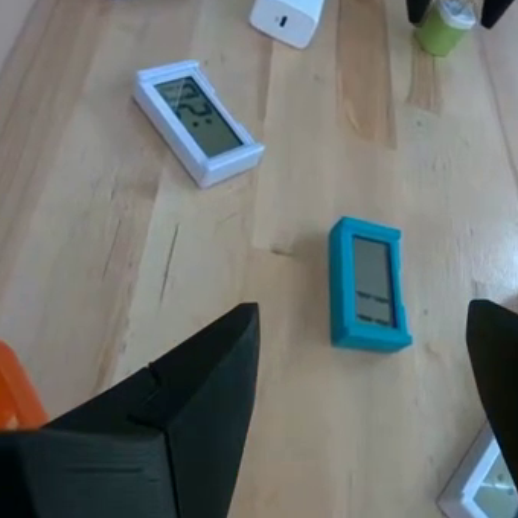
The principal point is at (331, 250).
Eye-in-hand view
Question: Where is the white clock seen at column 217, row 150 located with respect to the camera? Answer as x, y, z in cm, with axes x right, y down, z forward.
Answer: (-5.3, -4.5, 23.7)

